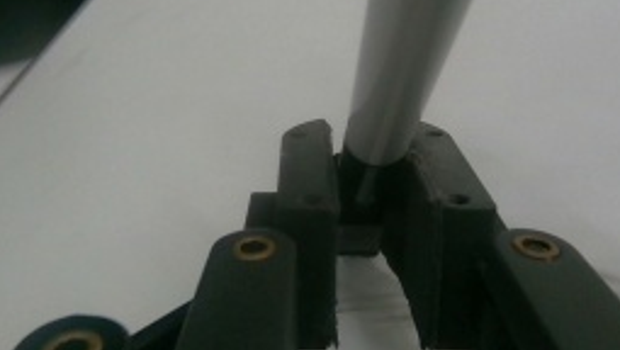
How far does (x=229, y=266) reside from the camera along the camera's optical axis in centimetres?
7.0

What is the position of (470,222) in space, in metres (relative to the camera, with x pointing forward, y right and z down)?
(0.077, 0.023, 0.007)

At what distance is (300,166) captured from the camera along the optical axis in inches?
3.63

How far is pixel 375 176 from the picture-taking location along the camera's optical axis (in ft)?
0.31

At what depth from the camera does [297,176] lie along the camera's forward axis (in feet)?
0.29

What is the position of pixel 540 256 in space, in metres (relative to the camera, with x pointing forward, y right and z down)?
(0.071, 0.031, 0.011)

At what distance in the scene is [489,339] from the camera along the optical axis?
3.00 inches

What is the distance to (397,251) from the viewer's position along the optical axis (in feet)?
0.32

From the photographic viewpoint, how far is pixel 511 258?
71 millimetres

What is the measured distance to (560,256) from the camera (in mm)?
71

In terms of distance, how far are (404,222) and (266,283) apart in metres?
0.04

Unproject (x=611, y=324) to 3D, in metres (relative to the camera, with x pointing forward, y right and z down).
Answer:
(0.059, 0.033, 0.016)

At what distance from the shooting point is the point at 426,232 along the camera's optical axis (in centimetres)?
8.1
